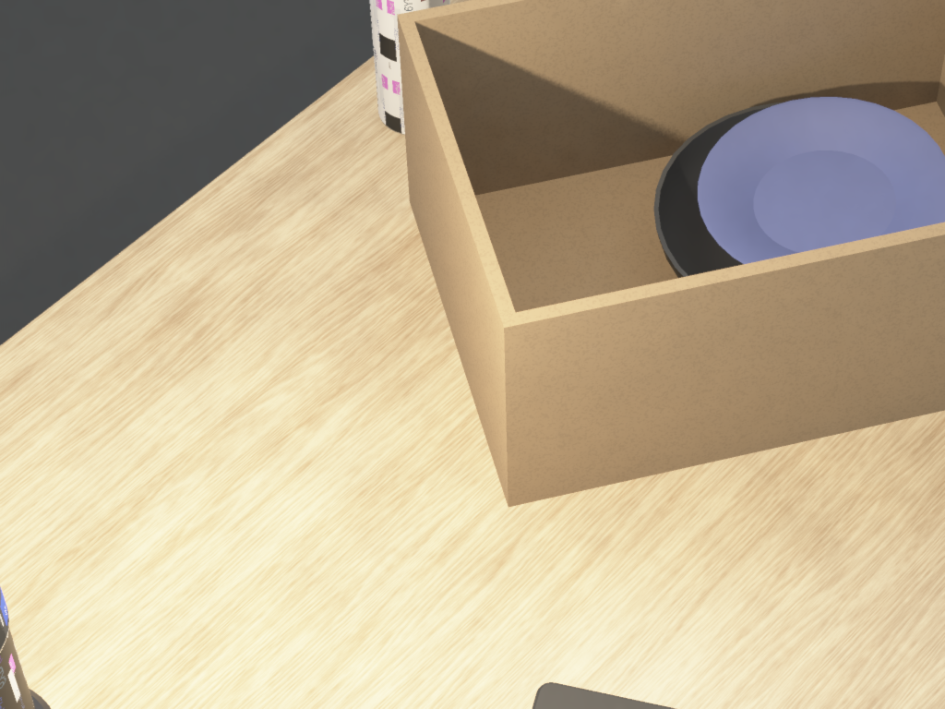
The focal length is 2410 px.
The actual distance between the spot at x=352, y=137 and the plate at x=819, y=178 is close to 0.32 m.
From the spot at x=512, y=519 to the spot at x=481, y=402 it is 0.08 m.
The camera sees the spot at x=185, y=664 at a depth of 1.39 m.
